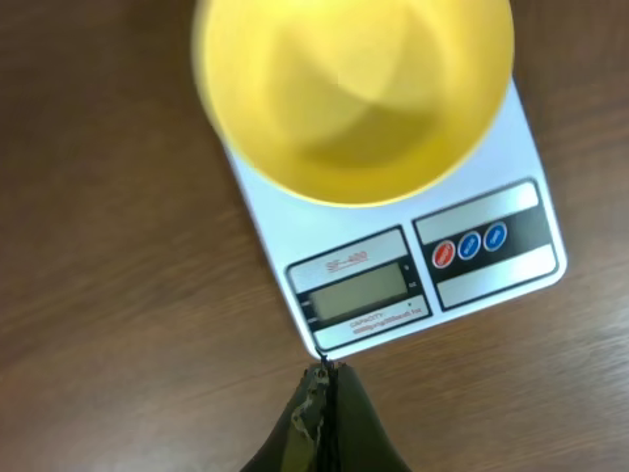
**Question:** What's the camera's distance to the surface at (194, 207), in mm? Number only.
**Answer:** 261

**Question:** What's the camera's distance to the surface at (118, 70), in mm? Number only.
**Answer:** 260

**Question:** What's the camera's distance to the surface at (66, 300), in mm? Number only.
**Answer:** 276

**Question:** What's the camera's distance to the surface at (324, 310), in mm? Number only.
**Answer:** 239

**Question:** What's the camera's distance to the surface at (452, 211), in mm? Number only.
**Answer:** 223

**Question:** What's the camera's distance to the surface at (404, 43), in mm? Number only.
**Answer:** 200

